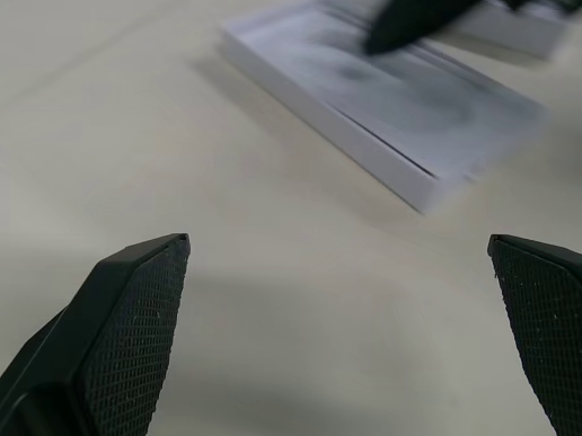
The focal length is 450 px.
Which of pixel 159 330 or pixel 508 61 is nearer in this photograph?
pixel 159 330

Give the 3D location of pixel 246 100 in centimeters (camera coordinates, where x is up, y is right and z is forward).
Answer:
(6.3, -2.4, 23.9)

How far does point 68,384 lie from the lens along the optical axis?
56 millimetres

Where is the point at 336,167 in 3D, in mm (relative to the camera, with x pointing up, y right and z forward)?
(24, 21, 207)

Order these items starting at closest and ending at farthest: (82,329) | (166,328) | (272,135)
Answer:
(82,329) < (166,328) < (272,135)

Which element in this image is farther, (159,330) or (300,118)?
(300,118)

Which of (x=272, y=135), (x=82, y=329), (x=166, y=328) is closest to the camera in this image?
(x=82, y=329)

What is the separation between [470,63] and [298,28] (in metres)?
0.106

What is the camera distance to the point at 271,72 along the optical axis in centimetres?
23.7

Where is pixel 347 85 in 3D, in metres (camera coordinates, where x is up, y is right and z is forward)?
(0.069, 0.030, 0.229)

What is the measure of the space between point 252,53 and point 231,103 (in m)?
0.032

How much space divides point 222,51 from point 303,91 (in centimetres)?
7.8

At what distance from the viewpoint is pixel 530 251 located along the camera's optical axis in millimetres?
86

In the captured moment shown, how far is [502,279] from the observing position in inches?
3.85

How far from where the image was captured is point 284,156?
0.691ft

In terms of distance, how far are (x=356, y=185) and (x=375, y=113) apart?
4.1 centimetres

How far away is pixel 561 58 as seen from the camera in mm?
263

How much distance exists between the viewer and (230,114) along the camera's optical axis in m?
0.230

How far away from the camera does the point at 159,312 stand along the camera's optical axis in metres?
0.084

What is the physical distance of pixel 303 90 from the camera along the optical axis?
0.731 ft

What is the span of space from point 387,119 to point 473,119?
0.042 m

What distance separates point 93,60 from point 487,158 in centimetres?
22.6

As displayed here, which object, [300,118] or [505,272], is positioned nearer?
[505,272]
